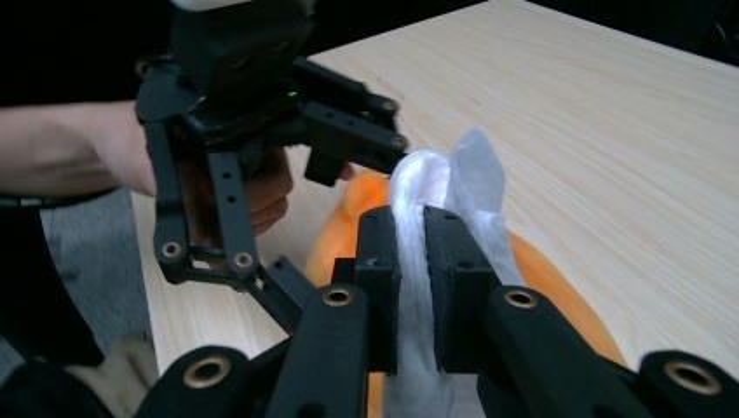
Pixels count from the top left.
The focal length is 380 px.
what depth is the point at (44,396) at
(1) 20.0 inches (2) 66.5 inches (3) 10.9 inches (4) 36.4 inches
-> (3)
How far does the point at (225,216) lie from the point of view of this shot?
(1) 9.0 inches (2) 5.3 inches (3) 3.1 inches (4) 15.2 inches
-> (2)
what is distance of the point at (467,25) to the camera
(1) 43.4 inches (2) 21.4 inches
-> (2)
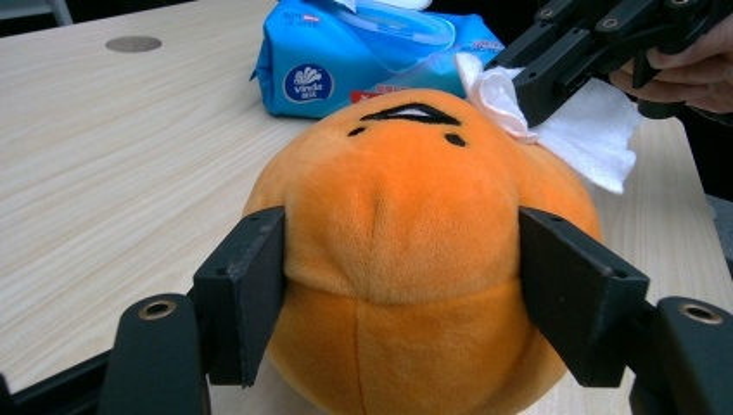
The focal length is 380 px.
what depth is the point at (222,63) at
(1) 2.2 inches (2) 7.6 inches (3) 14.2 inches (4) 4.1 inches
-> (3)
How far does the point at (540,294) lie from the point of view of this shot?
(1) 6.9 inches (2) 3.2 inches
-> (2)
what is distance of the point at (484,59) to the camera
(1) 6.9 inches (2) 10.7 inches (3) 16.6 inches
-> (2)
